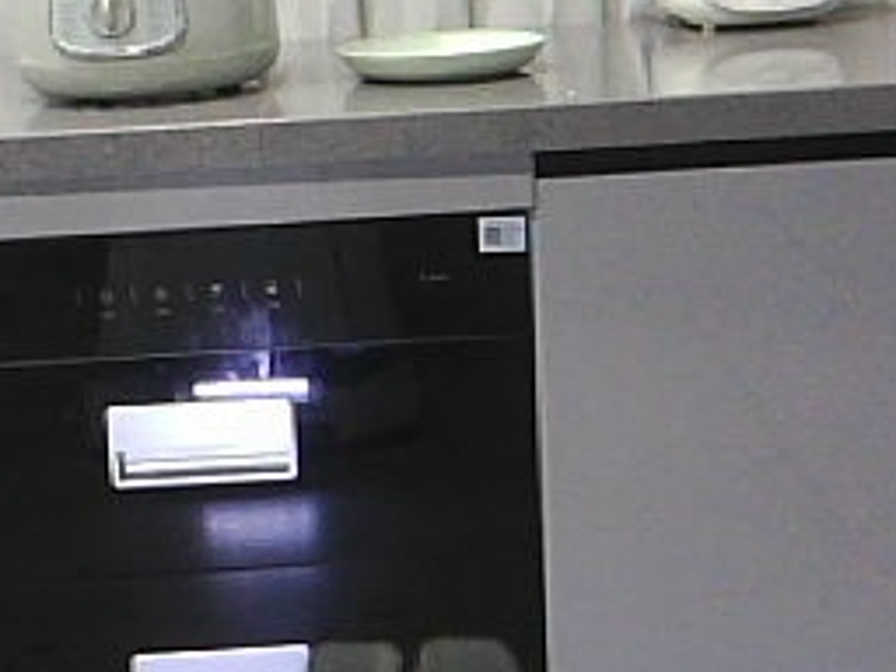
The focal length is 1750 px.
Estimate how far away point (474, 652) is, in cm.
11.4
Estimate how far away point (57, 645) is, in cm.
158.0
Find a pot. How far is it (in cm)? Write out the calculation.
Location: (152, 22)
Opposite edges: (0, 27), (273, 17)
Size in the image = √((273 − 0)² + (27 − 17)²) = 273 px
Actual size ≈ 24.6 cm
Depth = focal length × actual size / size in the image = 1750 × 24.6 / 273 = 157.7 cm
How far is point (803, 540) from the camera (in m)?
1.55
